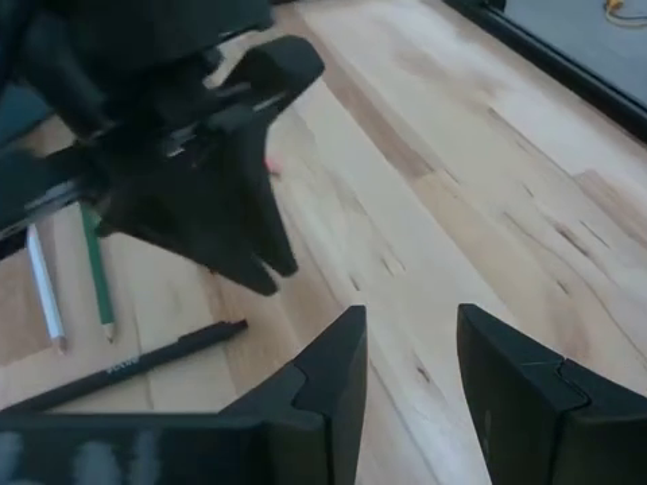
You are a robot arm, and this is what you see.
Input: If this picture were rotated 180 degrees, would the dark pencil at pixel (217,332) end up to the left or right of the green pencil at pixel (95,253)?
Output: left
Input: Compared with the dark pencil at pixel (217,332), does the green pencil at pixel (95,253) have more room between it and the photo's bottom edge?
Output: yes
Input: Someone behind the camera is looking at the white pencil at pixel (41,290). Which way should they turn their head to see the dark pencil at pixel (217,332), right or left?
Output: right
Input: Suppose the image is mirrored across its vertical midline. Is the white pencil at pixel (41,290) then left or right of centre?
Output: right
